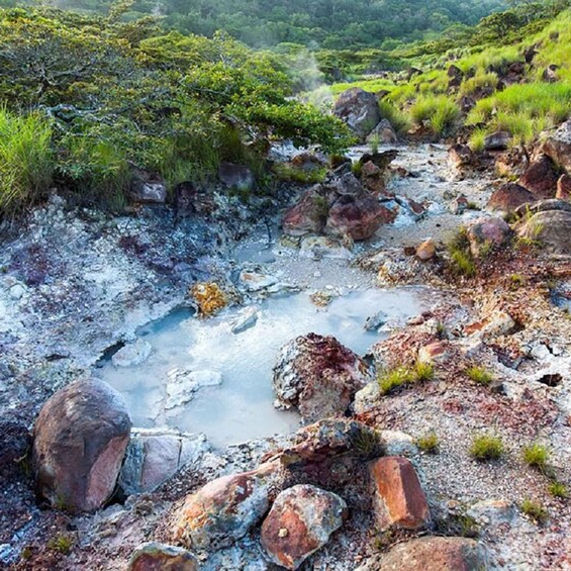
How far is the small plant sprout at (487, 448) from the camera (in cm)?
251.8
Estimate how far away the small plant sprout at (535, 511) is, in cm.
220.2
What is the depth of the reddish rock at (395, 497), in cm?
217.2
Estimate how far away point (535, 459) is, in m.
2.45
